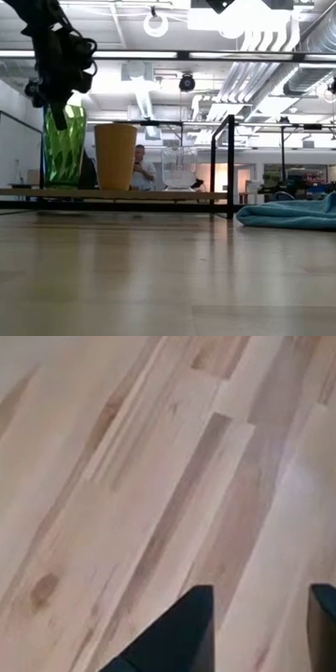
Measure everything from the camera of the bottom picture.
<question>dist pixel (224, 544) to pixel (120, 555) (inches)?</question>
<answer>That's roughly 3.7 inches.</answer>
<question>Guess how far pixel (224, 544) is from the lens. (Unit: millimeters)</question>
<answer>Close to 490 millimeters.</answer>
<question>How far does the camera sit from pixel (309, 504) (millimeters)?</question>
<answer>Approximately 497 millimeters.</answer>
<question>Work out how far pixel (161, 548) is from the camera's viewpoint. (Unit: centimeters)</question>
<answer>49.5 centimeters, roughly.</answer>
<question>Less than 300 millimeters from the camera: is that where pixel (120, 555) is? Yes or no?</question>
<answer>no</answer>
